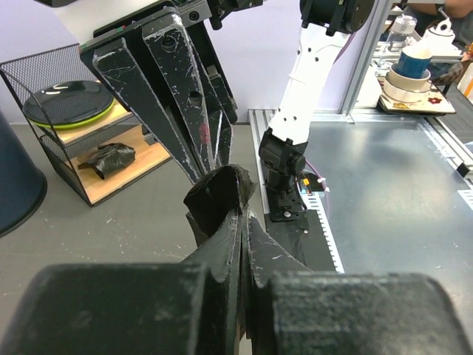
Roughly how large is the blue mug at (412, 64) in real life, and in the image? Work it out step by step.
True size ≈ 9.1 cm
Edges: (408, 77), (420, 46)
Size in the image = √((420 - 408)² + (77 - 46)²) = 33 px
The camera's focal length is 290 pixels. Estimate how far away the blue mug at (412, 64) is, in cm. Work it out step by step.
Distance = focal length × true size / size in the image = 290 × 9.1 / 33 = 80.0 cm
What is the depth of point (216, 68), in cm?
20.1
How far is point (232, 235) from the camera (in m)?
0.104
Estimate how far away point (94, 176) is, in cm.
62.8
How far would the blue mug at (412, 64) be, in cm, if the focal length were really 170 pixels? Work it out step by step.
Distance = focal length × true size / size in the image = 170 × 9.1 / 33 = 46.9 cm
